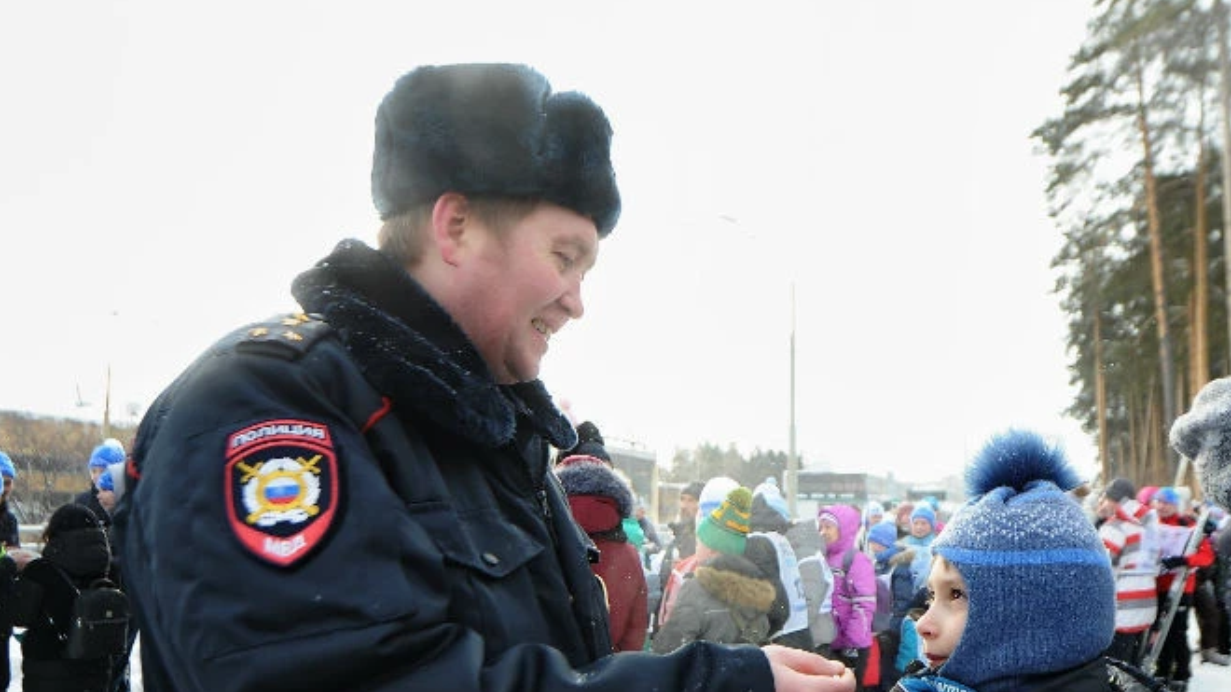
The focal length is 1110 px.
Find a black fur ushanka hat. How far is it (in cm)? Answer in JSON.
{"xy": [493, 142], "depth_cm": 109.4}
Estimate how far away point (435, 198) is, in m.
1.10
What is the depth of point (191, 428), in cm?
90.2
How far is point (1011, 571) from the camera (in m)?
1.53
